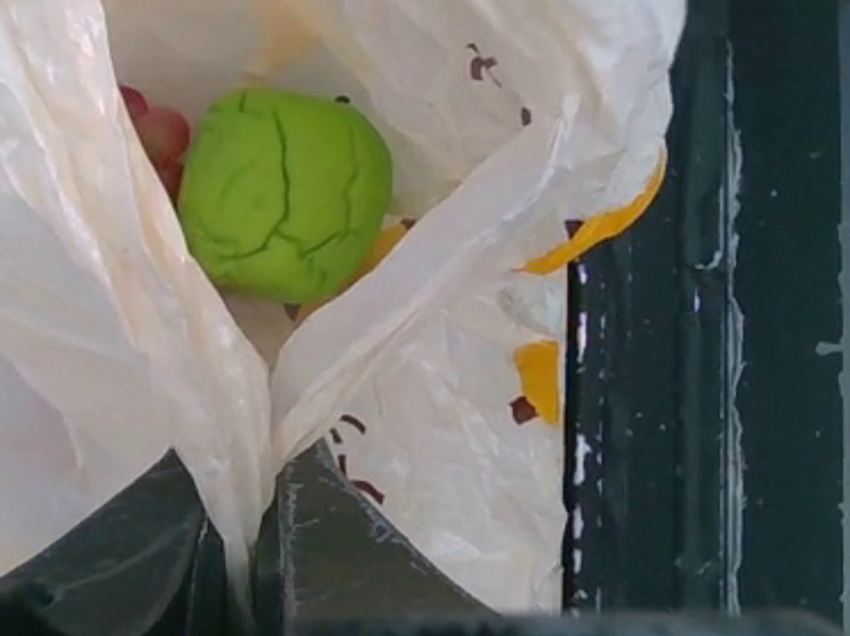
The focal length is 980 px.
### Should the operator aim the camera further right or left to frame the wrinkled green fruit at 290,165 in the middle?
Left

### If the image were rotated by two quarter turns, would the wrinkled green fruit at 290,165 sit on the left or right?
Right

